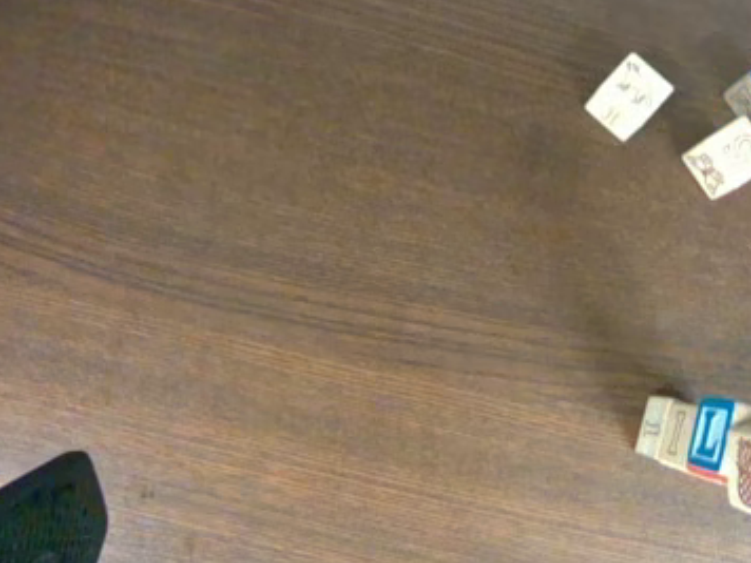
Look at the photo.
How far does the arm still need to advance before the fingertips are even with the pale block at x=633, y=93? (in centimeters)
29.3
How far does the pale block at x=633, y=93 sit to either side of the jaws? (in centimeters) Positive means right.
+10.1
